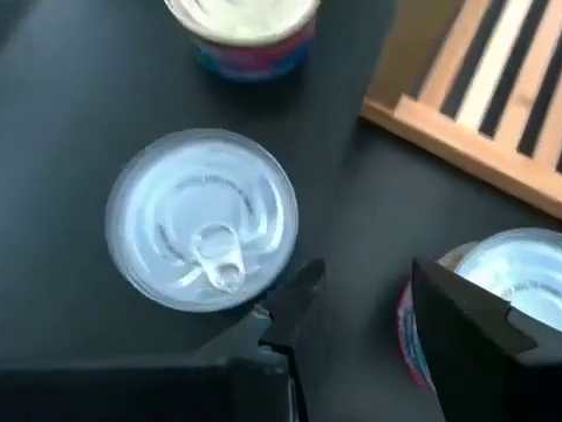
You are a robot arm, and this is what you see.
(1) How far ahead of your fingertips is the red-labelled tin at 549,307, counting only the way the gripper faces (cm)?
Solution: 4.0
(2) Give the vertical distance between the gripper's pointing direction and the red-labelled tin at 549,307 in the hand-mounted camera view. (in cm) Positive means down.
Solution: 3.9
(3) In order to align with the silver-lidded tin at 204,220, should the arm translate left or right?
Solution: left
